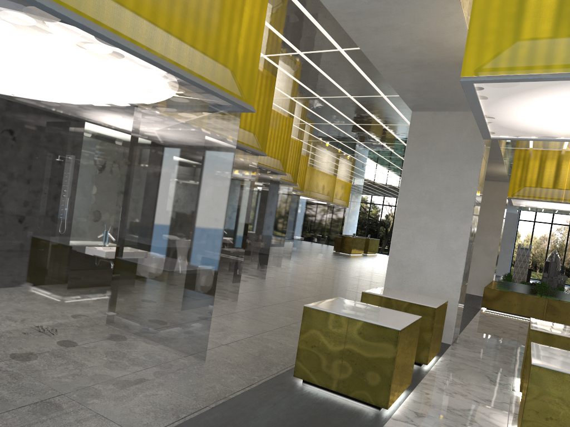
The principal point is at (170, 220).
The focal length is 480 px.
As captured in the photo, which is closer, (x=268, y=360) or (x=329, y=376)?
(x=329, y=376)

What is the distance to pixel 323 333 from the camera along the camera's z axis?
21.7 ft

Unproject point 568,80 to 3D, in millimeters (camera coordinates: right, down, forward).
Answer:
(4013, -1414, 4778)

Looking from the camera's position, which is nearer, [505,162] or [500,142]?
[500,142]

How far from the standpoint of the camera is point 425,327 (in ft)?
27.9

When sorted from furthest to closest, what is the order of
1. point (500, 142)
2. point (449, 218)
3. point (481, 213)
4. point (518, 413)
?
point (481, 213) > point (500, 142) > point (449, 218) > point (518, 413)

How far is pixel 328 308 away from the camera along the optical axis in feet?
22.3

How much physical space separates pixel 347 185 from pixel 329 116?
80.8ft

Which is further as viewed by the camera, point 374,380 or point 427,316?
point 427,316

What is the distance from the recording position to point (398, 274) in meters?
11.6

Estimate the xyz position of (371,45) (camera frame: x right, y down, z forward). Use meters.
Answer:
(3.34, -2.89, 7.83)

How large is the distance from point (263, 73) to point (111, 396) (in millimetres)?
8892

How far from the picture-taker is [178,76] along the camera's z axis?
570cm

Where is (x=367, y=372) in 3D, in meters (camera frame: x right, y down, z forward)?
(2.60, 2.00, 6.25)

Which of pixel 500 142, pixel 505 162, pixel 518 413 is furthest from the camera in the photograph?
pixel 505 162

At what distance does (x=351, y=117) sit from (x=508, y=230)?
3336 centimetres

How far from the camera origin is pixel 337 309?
22.4ft

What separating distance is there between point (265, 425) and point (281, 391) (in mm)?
1210

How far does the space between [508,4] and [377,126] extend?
11909 millimetres

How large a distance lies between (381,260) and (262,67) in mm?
31016

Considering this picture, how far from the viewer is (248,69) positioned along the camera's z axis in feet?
22.6

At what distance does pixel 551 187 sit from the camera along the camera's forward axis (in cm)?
1612

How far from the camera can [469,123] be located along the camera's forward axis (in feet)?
35.8
